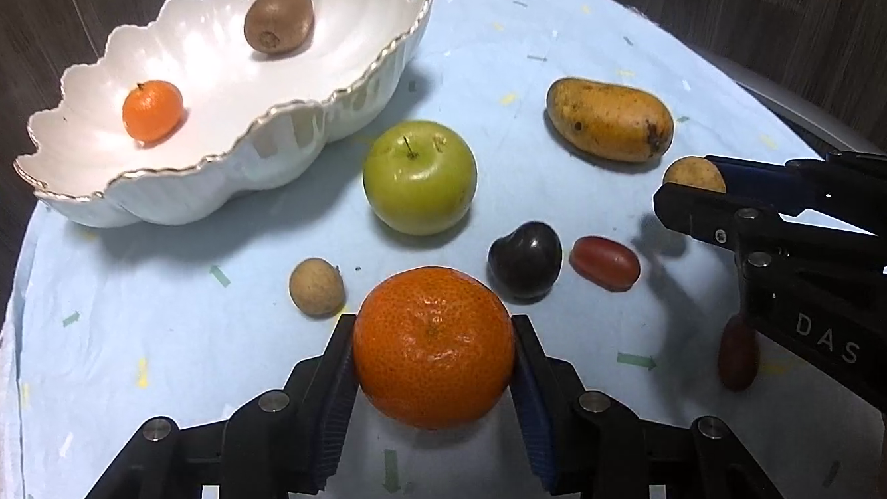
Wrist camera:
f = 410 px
Toward the kiwi at <278, 20>, the green apple at <420, 177> must move in the image in this vertical direction: up.
To place the small mandarin at <152, 110> at the mango at <611, 120>, the robot would have to move it horizontally to the right in the image.
The small mandarin at <152, 110> sits, compared with the green apple at <420, 177>, to the left in the photo.
Relative to the kiwi at <278, 20>, the green apple at <420, 177> in camera depth is closer.
The horizontal direction the small tan fruit at <316, 286> must move in the image to reach the small mandarin at <152, 110> is left.
